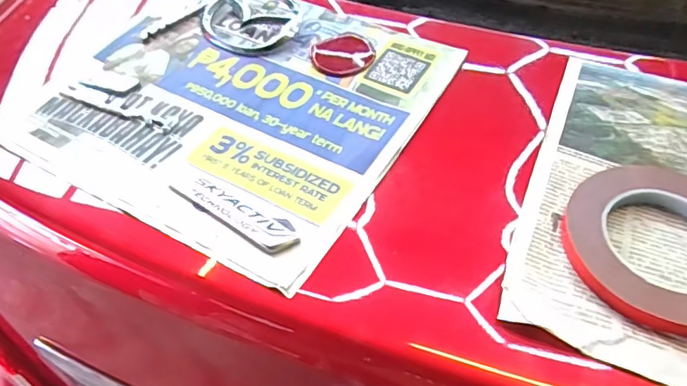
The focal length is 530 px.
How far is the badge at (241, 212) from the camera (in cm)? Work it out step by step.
Opposite edges: (180, 178), (293, 246)
Physical span ≈ 9.2 cm
Span in pixels = √((293 − 180)² + (246 − 178)²) = 132 px
Distance = focal length × physical span / span in pixels = 530 × 9.2 / 132 = 36.9 cm
